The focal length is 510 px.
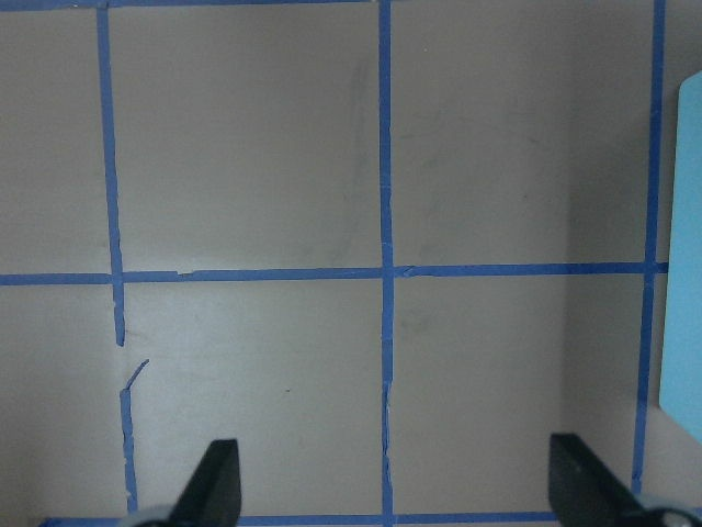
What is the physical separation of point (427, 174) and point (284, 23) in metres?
0.178

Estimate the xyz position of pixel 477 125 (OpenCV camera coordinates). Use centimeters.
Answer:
(10.5, -11.8, 44.4)

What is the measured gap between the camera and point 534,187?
1.477 feet

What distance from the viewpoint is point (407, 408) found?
47.6 centimetres

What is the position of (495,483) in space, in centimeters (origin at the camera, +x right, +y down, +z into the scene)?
(13.2, 21.4, 48.4)

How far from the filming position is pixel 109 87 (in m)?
0.441

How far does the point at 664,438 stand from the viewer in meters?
0.478

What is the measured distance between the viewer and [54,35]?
0.436m

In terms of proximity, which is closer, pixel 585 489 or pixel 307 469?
pixel 585 489

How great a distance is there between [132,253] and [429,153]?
11.09 inches

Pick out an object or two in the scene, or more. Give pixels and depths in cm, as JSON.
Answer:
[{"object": "teal bin", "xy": [682, 240], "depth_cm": 43.4}]

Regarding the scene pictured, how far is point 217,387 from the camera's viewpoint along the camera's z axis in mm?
474

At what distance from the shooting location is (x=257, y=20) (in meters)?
0.434

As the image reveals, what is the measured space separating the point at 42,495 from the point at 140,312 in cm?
21.1

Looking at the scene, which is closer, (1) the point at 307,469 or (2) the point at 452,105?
(2) the point at 452,105

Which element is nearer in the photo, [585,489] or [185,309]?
[585,489]

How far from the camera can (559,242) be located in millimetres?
456

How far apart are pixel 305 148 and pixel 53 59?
9.13 inches
